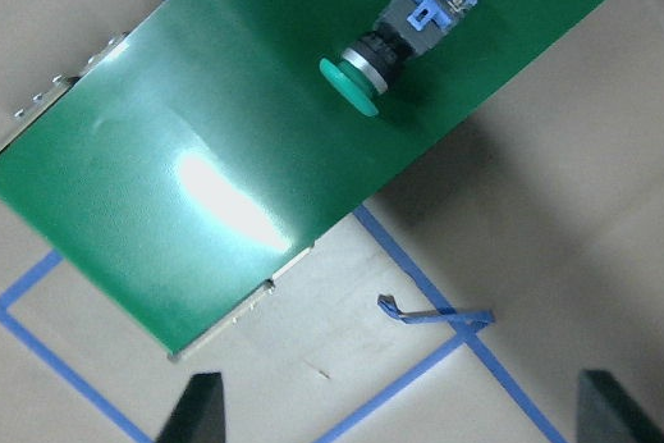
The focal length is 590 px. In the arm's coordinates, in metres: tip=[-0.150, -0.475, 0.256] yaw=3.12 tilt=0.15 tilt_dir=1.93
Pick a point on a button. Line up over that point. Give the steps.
Button: at (399, 49)
Spot straight below the gripper: (361, 190)
Error right in the picture ≈ 0.020 m
Error up in the picture ≈ 0.079 m
Picture right, in the arm's axes = (cos(yaw), sin(yaw)) = (cos(3.12), sin(3.12)) = (-1.000, 0.022)
Picture up, in the arm's axes = (-sin(yaw), cos(yaw)) = (-0.022, -1.000)
Move = error right × picture right + error up × picture up = 0.020 × (-1.000, 0.022) + 0.079 × (-0.022, -1.000) = (-0.022, -0.079) m
Goal = tip + move = (-0.150, -0.475) + (-0.022, -0.079) = (-0.172, -0.554) m
Distance to move = √((-0.022)² + (-0.079)²) = 0.082 m
Already lined up (within 0.02 m)? 0.082 ≥ 0.02, so no
